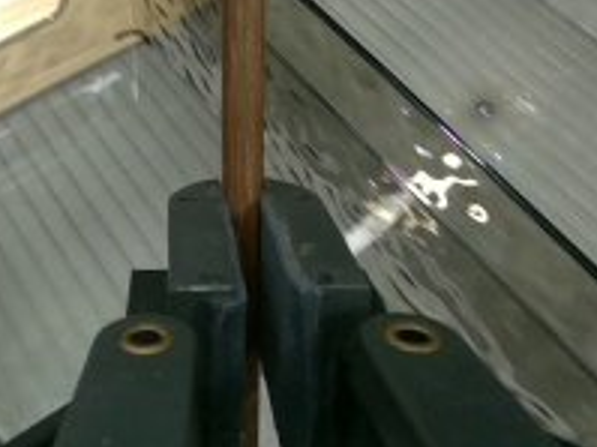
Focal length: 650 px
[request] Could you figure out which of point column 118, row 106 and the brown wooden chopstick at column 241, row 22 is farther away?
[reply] point column 118, row 106
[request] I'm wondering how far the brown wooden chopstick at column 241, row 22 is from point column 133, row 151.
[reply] 197 millimeters
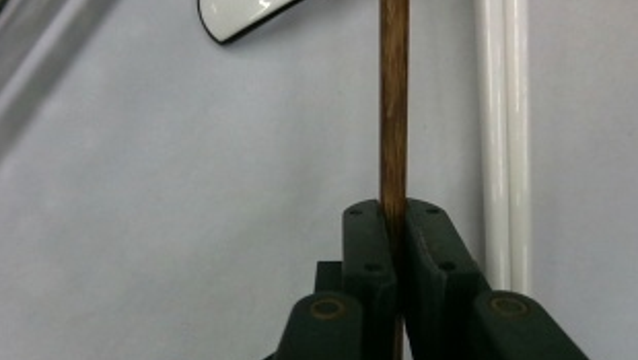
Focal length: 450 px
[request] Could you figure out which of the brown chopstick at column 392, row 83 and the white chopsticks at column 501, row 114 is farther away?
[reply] the white chopsticks
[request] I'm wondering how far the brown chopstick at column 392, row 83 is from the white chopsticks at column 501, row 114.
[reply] 53 millimeters
